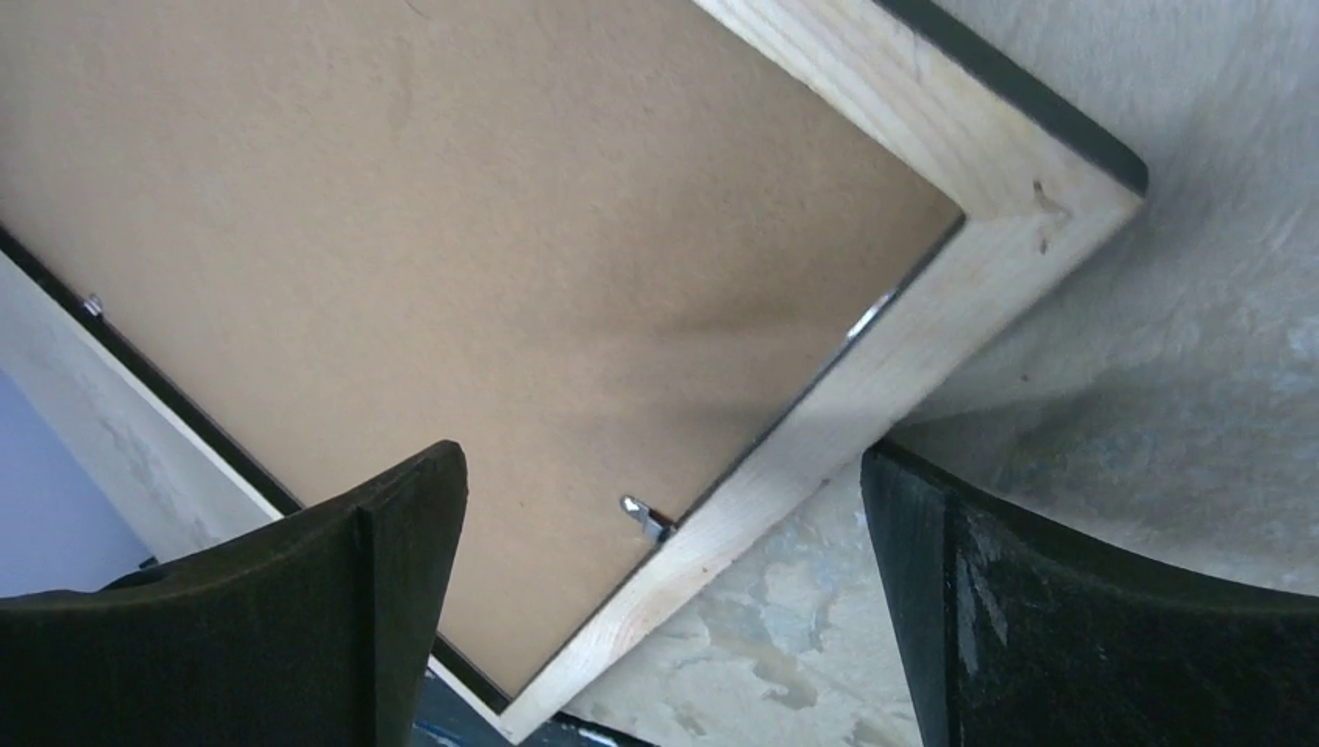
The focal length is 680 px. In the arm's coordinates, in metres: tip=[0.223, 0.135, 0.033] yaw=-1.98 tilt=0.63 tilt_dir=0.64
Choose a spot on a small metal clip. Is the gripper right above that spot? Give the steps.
Small metal clip: at (657, 528)
Where the gripper would land: (713, 405)
Error right in the image ≈ -0.016 m
Error up in the image ≈ -0.051 m
Image right, in the arm's axes = (cos(yaw), sin(yaw)) = (cos(-1.98), sin(-1.98)) = (-0.398, -0.917)
Image up, in the arm's axes = (-sin(yaw), cos(yaw)) = (0.917, -0.398)
Move = error right · image right + error up · image up = -0.016 · (-0.398, -0.917) + (-0.051) · (0.917, -0.398) = (-0.040, 0.035) m
New position = tip + move = (0.223, 0.135) + (-0.040, 0.035) = (0.183, 0.170) m
Length of the move = √((-0.040)² + 0.035²) = 0.053 m
Lined up (within 0.02 m)? 0.053 ≥ 0.02, so no
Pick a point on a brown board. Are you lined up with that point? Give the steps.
Brown board: at (506, 226)
Where the gripper would land: (713, 405)
Error right in the image ≈ -0.060 m
Error up in the image ≈ 0.033 m
Image right, in the arm's axes = (cos(yaw), sin(yaw)) = (cos(-1.98), sin(-1.98)) = (-0.398, -0.917)
Image up, in the arm's axes = (-sin(yaw), cos(yaw)) = (0.917, -0.398)
Move = error right · image right + error up · image up = -0.060 · (-0.398, -0.917) + 0.033 · (0.917, -0.398) = (0.054, 0.042) m
New position = tip + move = (0.223, 0.135) + (0.054, 0.042) = (0.277, 0.177) m
Length of the move = √(0.054² + 0.042²) = 0.068 m
Lined up (within 0.02 m)? 0.068 ≥ 0.02, so no
